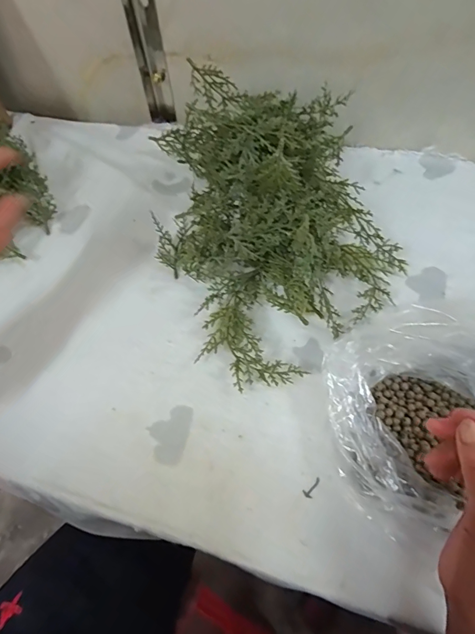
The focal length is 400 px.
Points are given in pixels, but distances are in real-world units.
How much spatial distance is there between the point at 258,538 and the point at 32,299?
14.07 inches

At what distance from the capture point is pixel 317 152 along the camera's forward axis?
0.44m

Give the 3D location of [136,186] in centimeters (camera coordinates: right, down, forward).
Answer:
(-14.2, -18.3, 55.7)

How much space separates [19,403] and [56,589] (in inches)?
9.89

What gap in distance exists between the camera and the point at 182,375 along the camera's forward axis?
0.40m

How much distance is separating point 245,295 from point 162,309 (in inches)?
3.77

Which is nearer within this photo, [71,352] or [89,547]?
[71,352]

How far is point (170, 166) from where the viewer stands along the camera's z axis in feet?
1.88

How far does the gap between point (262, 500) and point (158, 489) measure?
92mm

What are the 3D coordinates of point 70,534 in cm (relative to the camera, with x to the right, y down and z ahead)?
(-22.2, 28.9, 52.8)

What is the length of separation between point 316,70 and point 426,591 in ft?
1.78

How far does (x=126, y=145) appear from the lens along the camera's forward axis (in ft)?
1.99

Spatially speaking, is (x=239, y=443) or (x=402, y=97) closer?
(x=239, y=443)

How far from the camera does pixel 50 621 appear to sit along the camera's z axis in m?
0.45

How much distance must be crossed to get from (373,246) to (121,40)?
0.43 m

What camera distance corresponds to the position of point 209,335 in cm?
41.4

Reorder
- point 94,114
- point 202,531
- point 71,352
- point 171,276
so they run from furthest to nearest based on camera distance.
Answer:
point 94,114 > point 171,276 > point 71,352 > point 202,531

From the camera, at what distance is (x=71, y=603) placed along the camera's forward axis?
465 millimetres

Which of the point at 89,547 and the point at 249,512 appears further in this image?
the point at 89,547

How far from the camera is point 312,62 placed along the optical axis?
1.575ft

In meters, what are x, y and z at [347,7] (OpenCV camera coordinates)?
(0.121, -0.342, 0.439)

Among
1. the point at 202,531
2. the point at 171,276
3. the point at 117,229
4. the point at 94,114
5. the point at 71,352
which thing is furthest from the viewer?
the point at 94,114

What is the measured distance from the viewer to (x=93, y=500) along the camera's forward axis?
1.143 feet
